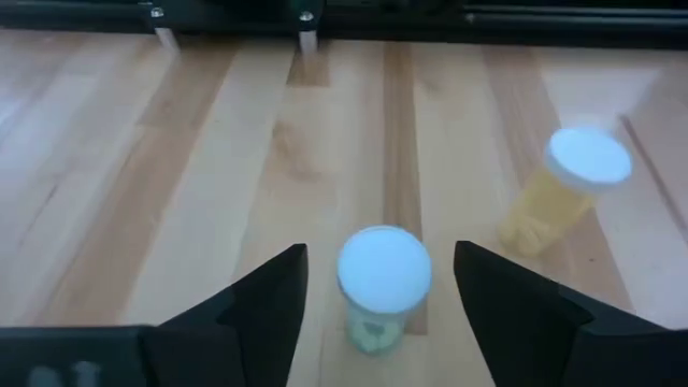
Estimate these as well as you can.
Say the depth of the white cap at (384,272). A rough figure will do. Don't use digits.
ten centimetres
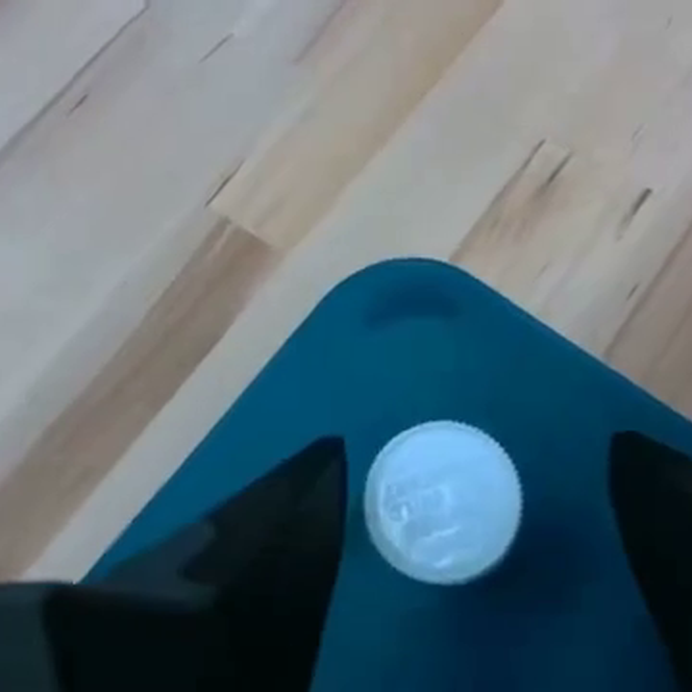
Say the depth of the white-capped medicine bottle. A rough figure will do. Don't use digits.
ten centimetres
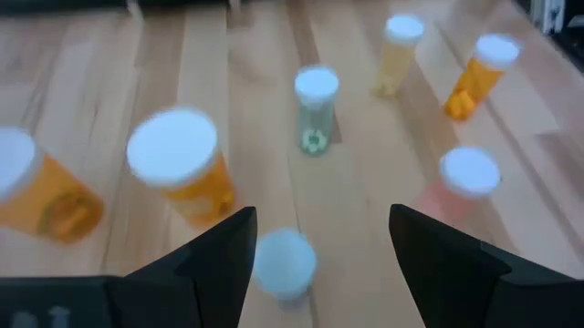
Say the depth of the pale-capped bottle at (285,262). A rough figure will do. Don't use digits.
twelve centimetres
